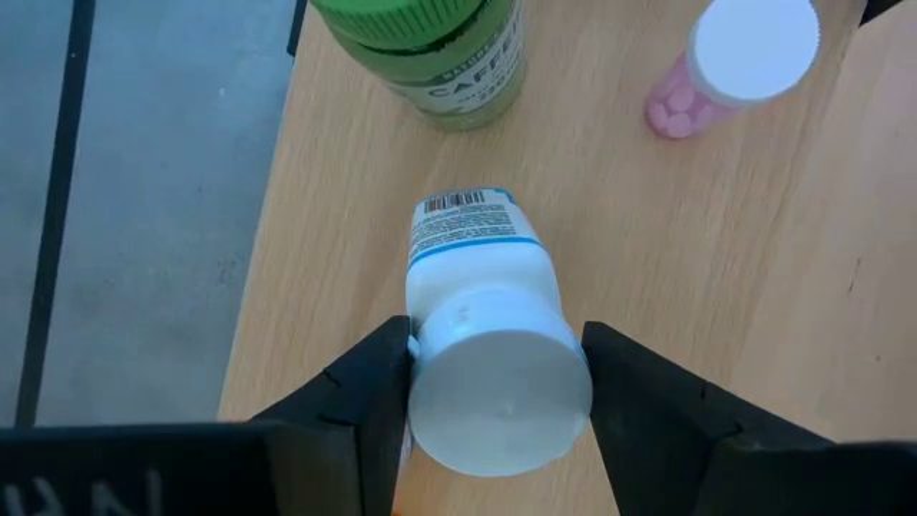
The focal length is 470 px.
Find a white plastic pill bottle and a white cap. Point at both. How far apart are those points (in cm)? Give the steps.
White plastic pill bottle: at (502, 389), depth ≈ 8.8 cm
White cap: at (752, 48), depth ≈ 10.6 cm
Gap across the image ≈ 9.5 cm
Depth gap = 10.6 - 8.8 = 1.8 cm
Straight-line distance = sqrt(gap across the image^2 + depth gap^2) = sqrt(9.5^2 + 1.8^2) = 9.7 cm
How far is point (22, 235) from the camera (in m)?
1.310
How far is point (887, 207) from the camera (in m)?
0.289
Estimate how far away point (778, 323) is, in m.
0.303
